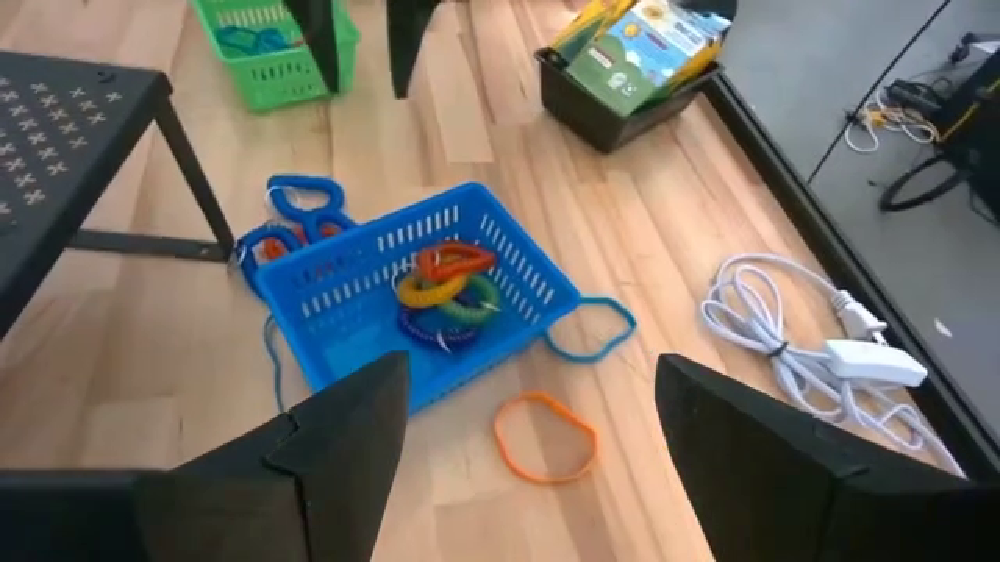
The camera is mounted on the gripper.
gripper move toward the yellow-green crayon box at pixel 633,55 (cm; use signs: + is right and down and forward) ... 10, -9, 37
